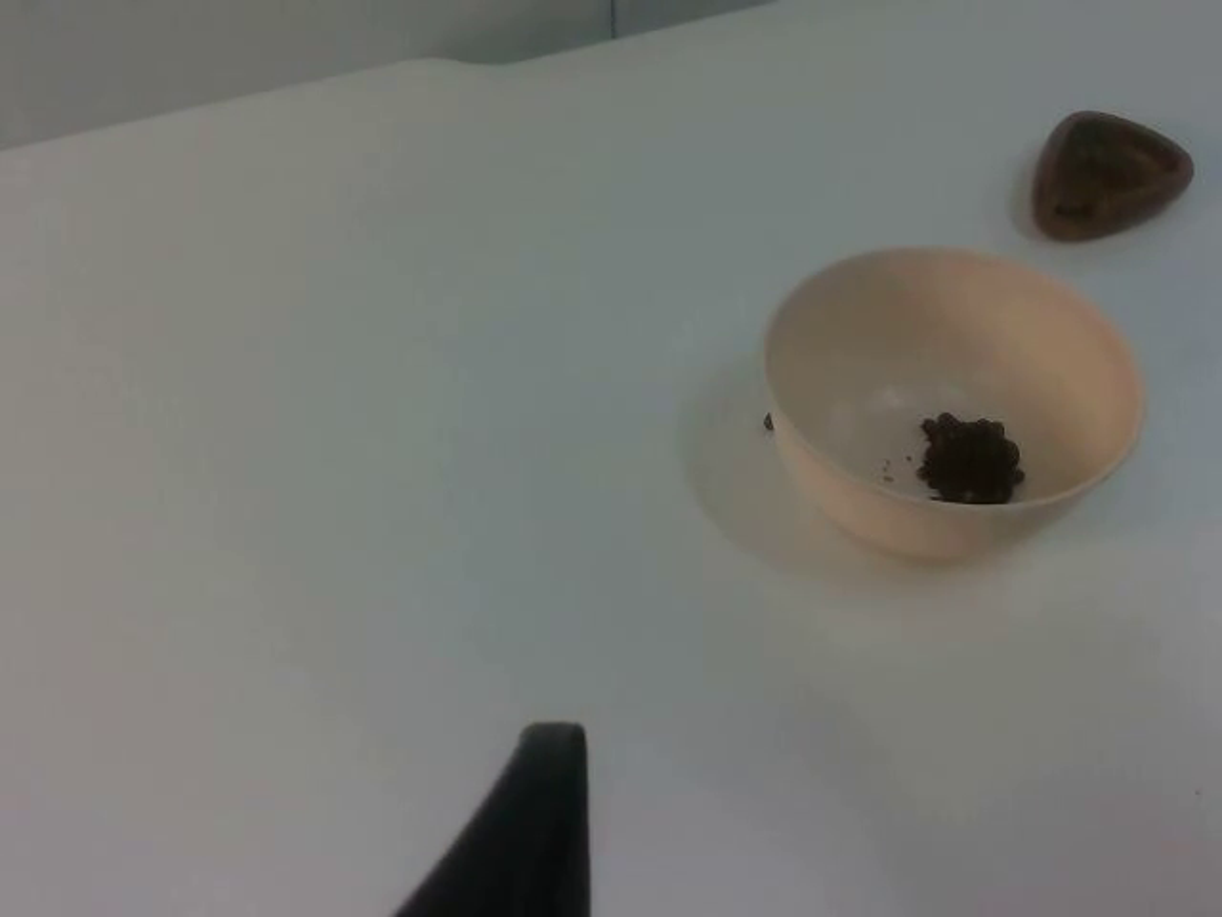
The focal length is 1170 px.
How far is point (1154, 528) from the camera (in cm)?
49.7
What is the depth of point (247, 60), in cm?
68.8
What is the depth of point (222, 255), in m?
0.613
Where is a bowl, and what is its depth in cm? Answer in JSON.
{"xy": [892, 339], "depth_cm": 52.5}
